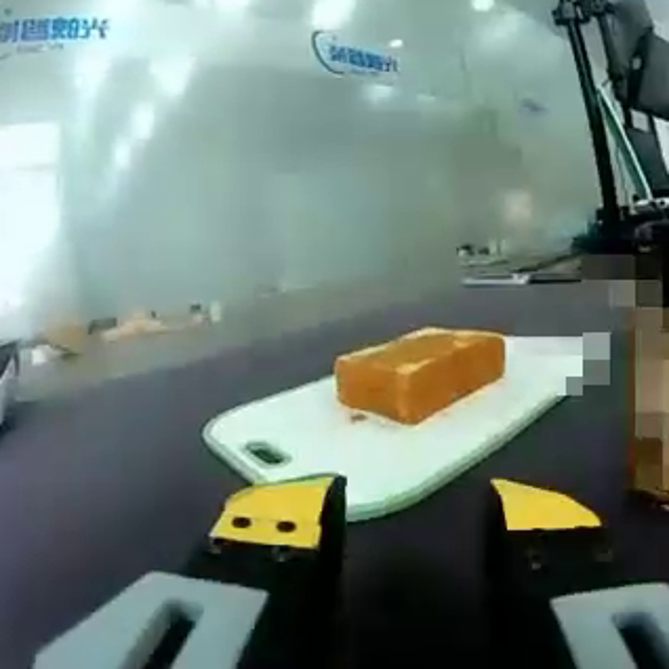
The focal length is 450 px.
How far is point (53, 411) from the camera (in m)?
0.38
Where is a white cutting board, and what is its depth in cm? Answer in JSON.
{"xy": [411, 447], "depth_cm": 23.6}
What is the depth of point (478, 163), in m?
1.20
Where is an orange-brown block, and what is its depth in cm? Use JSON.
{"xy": [419, 375], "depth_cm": 27.2}
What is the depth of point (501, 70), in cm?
132.8
